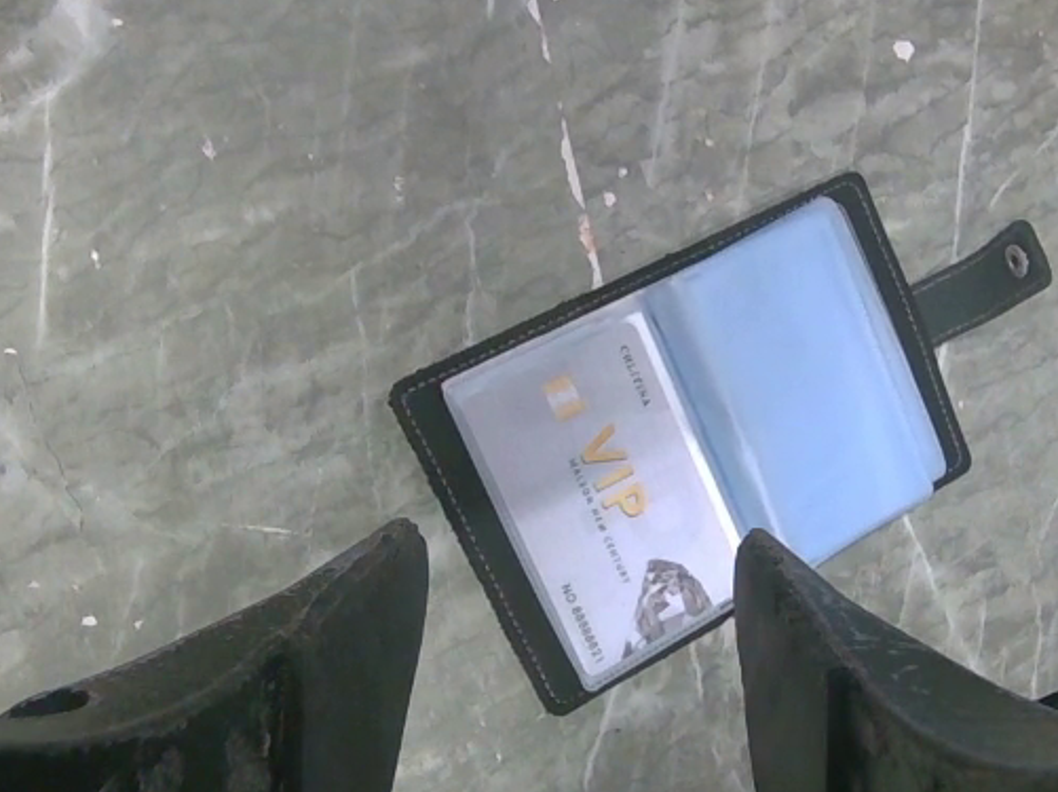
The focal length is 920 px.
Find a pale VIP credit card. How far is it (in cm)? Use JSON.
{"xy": [564, 410], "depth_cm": 25.0}
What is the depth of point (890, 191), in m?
0.289
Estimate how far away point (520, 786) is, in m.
0.259
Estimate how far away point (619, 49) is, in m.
0.260
